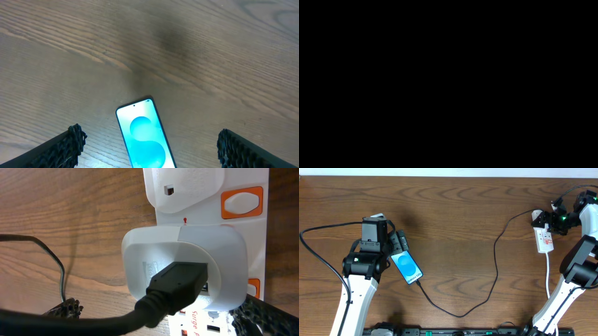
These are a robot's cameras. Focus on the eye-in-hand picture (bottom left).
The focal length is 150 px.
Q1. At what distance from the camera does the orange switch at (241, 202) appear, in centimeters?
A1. 8.3

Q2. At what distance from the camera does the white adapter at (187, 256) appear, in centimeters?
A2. 6.9

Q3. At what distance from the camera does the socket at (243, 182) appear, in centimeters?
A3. 8.1

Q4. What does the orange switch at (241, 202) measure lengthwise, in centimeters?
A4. 2.1

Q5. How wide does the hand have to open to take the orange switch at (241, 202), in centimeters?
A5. 1.5

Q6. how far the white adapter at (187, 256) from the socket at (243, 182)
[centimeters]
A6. 5.3

